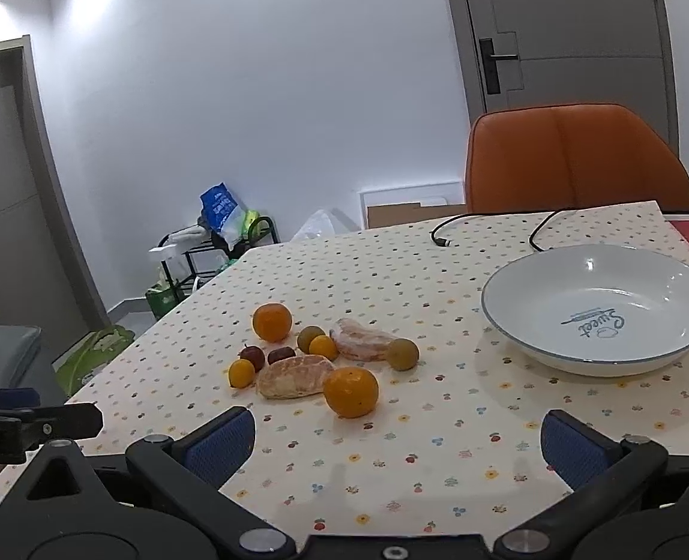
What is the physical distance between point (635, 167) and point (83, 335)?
310.4 cm

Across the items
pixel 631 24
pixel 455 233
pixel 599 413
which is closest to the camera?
pixel 599 413

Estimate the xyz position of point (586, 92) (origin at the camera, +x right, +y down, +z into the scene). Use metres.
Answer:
(0.934, -0.769, 1.486)

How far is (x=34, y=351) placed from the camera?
1.38 metres

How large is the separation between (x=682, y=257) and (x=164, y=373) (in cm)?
59.8

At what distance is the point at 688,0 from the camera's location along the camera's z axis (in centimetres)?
98.4

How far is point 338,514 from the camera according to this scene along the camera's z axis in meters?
0.24

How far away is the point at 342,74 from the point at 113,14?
1490 mm

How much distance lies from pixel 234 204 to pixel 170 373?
1.82 m

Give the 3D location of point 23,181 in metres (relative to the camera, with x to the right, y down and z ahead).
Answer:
(-2.051, -0.643, 2.252)

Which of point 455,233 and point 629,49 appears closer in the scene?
point 455,233

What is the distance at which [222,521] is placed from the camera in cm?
6.0

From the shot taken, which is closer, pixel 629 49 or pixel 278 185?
pixel 629 49

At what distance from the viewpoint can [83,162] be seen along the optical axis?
2486mm

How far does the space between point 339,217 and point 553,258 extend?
1624 mm

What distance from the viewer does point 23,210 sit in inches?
88.90

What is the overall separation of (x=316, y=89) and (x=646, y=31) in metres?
1.43

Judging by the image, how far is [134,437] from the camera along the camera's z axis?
1.170ft

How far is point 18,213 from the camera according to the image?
7.308 ft

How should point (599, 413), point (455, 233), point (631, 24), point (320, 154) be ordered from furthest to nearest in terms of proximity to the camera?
point (320, 154) → point (631, 24) → point (455, 233) → point (599, 413)

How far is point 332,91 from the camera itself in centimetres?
185.1

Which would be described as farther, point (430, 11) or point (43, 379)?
point (430, 11)

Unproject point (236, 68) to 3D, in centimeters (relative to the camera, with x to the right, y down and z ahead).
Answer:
(-53.3, -100.7, 193.3)
